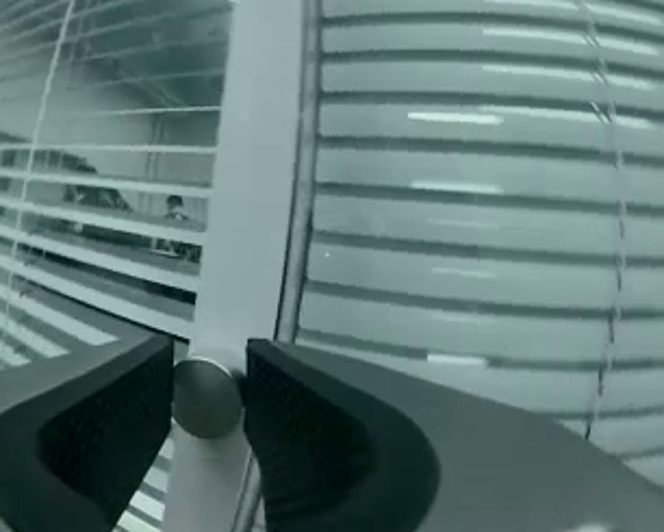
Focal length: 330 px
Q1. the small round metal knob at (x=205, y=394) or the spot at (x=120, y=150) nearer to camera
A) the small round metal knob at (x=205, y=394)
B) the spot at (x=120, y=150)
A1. A

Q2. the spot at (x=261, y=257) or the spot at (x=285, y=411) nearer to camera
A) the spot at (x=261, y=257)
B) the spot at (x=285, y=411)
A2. B

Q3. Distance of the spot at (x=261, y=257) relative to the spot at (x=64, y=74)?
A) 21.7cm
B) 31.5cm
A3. A

